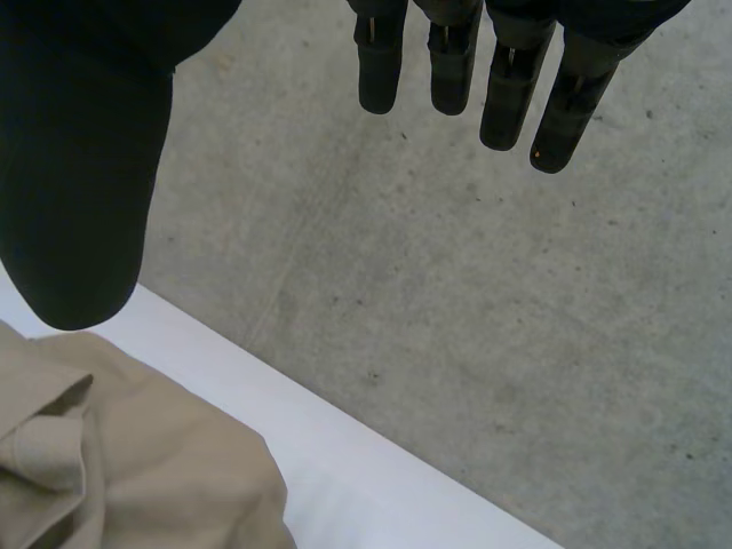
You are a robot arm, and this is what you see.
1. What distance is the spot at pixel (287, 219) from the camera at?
Approx. 734mm
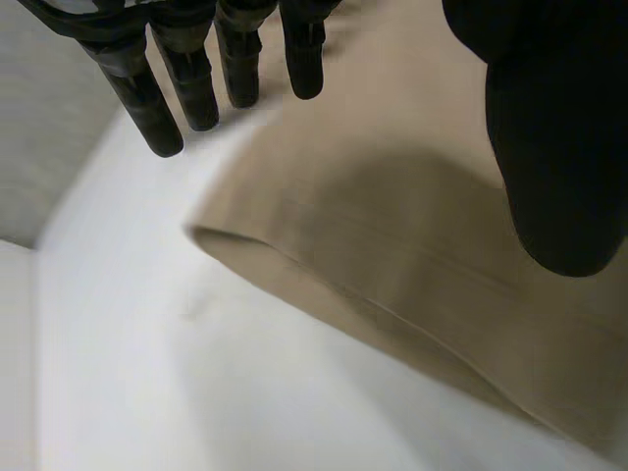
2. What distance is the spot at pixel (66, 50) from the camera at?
Approx. 634mm
